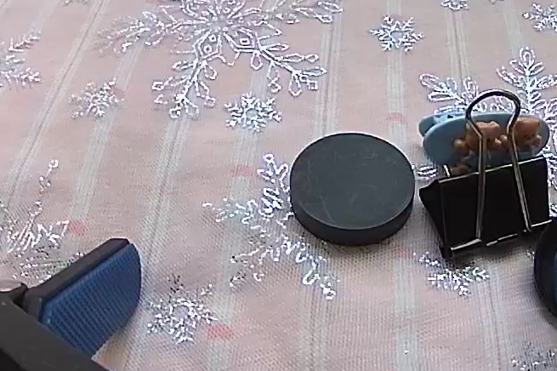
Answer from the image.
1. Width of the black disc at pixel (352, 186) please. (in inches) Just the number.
1.3
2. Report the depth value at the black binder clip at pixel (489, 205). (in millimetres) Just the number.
160
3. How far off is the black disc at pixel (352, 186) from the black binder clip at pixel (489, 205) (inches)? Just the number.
1.4
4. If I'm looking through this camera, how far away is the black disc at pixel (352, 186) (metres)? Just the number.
0.165
